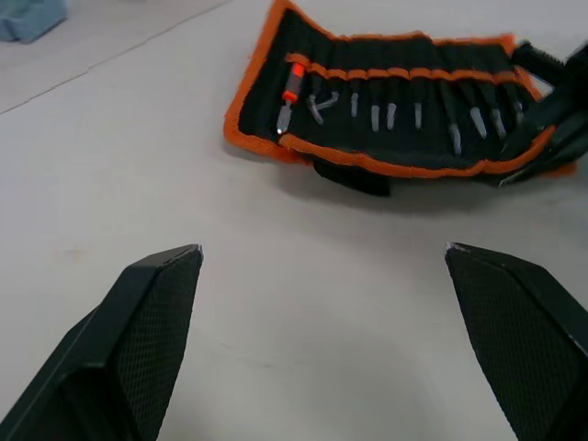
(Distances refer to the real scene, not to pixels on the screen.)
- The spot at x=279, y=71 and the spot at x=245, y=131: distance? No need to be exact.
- approx. 69 mm
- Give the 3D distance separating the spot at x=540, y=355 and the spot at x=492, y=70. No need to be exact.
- approx. 263 mm
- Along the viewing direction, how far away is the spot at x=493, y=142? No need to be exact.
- approx. 223 mm
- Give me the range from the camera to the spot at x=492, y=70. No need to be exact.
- approx. 263 mm
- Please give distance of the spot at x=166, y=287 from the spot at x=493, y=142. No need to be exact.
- approx. 221 mm
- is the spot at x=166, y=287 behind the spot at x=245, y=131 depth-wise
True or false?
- false
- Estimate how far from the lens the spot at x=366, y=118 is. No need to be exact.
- approx. 240 mm
